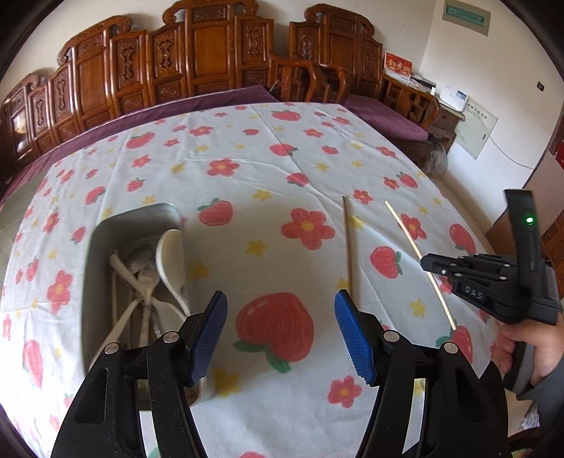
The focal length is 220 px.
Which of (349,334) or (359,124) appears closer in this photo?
(349,334)

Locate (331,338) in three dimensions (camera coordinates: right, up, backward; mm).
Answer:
(52, -102, -203)

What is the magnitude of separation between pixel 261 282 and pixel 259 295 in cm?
1.6

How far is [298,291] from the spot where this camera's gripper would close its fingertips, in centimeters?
10.6

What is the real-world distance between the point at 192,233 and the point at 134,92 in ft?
3.760

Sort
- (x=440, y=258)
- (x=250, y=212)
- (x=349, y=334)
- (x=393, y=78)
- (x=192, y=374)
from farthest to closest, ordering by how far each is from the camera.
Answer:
(x=393, y=78) → (x=250, y=212) → (x=440, y=258) → (x=349, y=334) → (x=192, y=374)

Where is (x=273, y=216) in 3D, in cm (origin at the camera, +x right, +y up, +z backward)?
(-1.2, 3.2, -29.3)

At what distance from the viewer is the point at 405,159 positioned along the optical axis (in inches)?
17.81

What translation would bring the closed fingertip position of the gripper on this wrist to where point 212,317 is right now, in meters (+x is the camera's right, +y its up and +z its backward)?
(-0.033, -0.003, 0.034)

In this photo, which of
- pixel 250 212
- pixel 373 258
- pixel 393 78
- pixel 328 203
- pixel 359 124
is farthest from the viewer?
pixel 393 78

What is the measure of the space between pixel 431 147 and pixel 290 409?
5.988 feet

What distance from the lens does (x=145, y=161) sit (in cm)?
35.2

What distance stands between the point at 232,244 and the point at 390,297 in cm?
20.5

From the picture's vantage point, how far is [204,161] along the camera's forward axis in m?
0.356

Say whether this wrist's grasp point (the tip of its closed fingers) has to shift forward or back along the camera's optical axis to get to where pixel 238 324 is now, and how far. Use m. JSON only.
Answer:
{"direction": "forward", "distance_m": 0.074}

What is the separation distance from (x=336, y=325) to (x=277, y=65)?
3.833 feet

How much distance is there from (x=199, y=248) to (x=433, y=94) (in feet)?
6.251

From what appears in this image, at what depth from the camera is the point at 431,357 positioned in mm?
64

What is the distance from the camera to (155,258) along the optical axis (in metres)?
0.228

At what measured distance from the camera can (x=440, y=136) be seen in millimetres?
1127

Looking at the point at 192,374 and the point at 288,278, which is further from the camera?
the point at 288,278

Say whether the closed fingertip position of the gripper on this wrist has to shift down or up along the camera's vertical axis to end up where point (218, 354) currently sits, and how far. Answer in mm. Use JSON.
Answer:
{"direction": "down", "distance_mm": 77}

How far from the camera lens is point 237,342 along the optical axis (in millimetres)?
193

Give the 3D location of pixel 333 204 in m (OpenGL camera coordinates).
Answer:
(0.079, 0.053, -0.319)

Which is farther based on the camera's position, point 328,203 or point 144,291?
point 328,203

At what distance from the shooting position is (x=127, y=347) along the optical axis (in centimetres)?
16.6

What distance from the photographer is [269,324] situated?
0.208m
